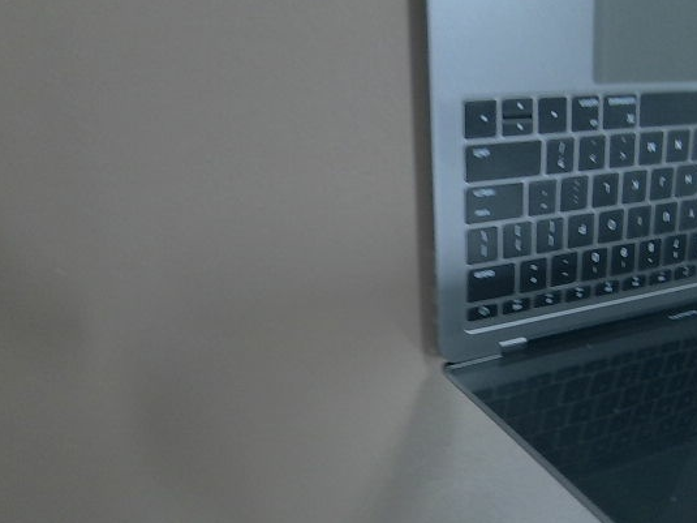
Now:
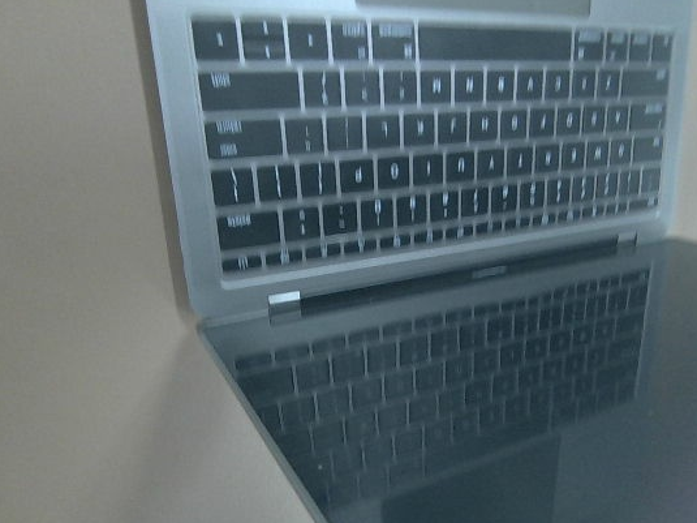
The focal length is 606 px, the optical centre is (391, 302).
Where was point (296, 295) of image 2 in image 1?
[522, 339]
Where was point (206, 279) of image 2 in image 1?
[454, 326]
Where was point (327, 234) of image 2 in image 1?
[552, 283]
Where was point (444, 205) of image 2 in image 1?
[650, 253]
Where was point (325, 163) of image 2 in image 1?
[556, 220]
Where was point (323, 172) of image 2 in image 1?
[554, 228]
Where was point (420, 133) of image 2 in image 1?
[635, 189]
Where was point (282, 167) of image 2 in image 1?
[522, 226]
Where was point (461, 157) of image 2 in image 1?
[667, 208]
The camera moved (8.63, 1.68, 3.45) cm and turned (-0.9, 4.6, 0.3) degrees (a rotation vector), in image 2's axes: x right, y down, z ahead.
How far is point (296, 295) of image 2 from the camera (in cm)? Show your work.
Match in image 1: (522, 339)
Lens distortion: small
With the camera's turn undone = (522, 339) rotated by (0.9, -4.6, -0.3) degrees = (472, 328)
Disparity in x = 472 − 296 = 176 px
Pixels from centre = 472 − 391 = 81 px
Depth = (focal length × move right − pixels from centre × move ahead) / disparity = (606 × 8.63 − 81 × 3.45) / 176 = (5229.78 − 279.45) / 176 = 4950.33 / 176 = 28.1 cm
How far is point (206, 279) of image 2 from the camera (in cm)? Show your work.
Match in image 1: (454, 326)
Lens distortion: small
With the camera's turn undone = (454, 326) rotated by (0.9, -4.6, -0.3) degrees = (405, 316)
Disparity in x = 405 − 206 = 199 px
Pixels from centre = 405 − 391 = 14 px
Depth = (focal length × move right − pixels from centre × move ahead) / disparity = (606 × 8.63 − 14 × 3.45) / 199 = (5229.78 − 48.3) / 199 = 5181.48 / 199 = 26.0 cm
